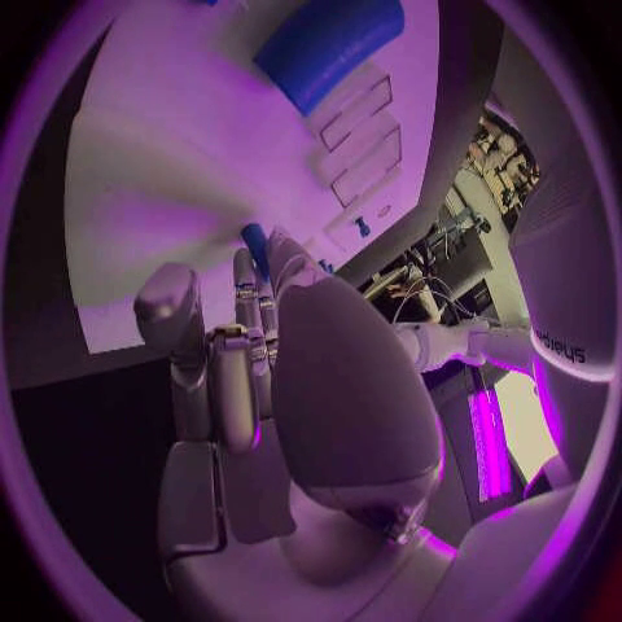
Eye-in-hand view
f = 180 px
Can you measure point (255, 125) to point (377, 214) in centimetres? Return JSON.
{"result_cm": 20.6}

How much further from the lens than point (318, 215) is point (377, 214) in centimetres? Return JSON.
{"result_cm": 5.6}

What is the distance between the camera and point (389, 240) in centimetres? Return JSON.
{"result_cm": 38.9}

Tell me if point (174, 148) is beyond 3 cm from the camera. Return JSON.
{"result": true}

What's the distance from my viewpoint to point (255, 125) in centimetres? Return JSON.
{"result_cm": 7.2}

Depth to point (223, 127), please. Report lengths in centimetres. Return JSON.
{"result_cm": 6.4}

